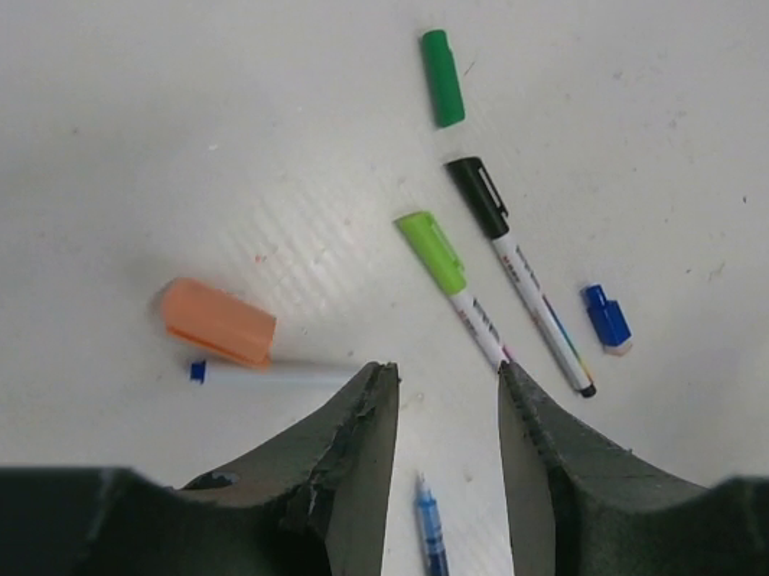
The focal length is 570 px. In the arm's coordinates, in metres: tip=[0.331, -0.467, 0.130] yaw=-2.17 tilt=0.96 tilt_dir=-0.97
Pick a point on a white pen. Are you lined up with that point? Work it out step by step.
White pen: pixel (476, 185)
Going straight down, the gripper lands at: (336, 346)
Error right in the picture ≈ 0.062 m
Error up in the picture ≈ 0.073 m
Picture right, in the arm's axes = (cos(yaw), sin(yaw)) = (cos(-2.17), sin(-2.17)) = (-0.564, -0.826)
Picture up, in the arm's axes = (-sin(yaw), cos(yaw)) = (0.826, -0.564)
Move = error right · picture right + error up · picture up = 0.062 · (-0.564, -0.826) + 0.073 · (0.826, -0.564) = (0.025, -0.092) m
New position = tip + move = (0.331, -0.467) + (0.025, -0.092) = (0.356, -0.559) m
Distance to move = √(0.025² + (-0.092)²) = 0.095 m
Lined up (within 0.02 m)? 0.095 ≥ 0.02, so no
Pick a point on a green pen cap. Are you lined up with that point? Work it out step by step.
Green pen cap: pixel (434, 44)
Going straight down, the gripper lands at: (336, 346)
Error right in the picture ≈ 0.040 m
Error up in the picture ≈ 0.133 m
Picture right, in the arm's axes = (cos(yaw), sin(yaw)) = (cos(-2.17), sin(-2.17)) = (-0.564, -0.826)
Picture up, in the arm's axes = (-sin(yaw), cos(yaw)) = (0.826, -0.564)
Move = error right · picture right + error up · picture up = 0.040 · (-0.564, -0.826) + 0.133 · (0.826, -0.564) = (0.087, -0.108) m
New position = tip + move = (0.331, -0.467) + (0.087, -0.108) = (0.418, -0.575) m
Distance to move = √(0.087² + (-0.108)²) = 0.139 m
Lined up (within 0.02 m)? 0.139 ≥ 0.02, so no
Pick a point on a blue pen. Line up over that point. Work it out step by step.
Blue pen: pixel (437, 568)
Going straight down, the gripper lands at: (336, 346)
Error right in the picture ≈ 0.048 m
Error up in the picture ≈ -0.106 m
Picture right, in the arm's axes = (cos(yaw), sin(yaw)) = (cos(-2.17), sin(-2.17)) = (-0.564, -0.826)
Picture up, in the arm's axes = (-sin(yaw), cos(yaw)) = (0.826, -0.564)
Move = error right · picture right + error up · picture up = 0.048 · (-0.564, -0.826) + (-0.106) · (0.826, -0.564) = (-0.115, 0.020) m
New position = tip + move = (0.331, -0.467) + (-0.115, 0.020) = (0.216, -0.447) m
Distance to move = √((-0.115)² + 0.020²) = 0.117 m
Lined up to begin with (within 0.02 m)? 0.117 ≥ 0.02, so no
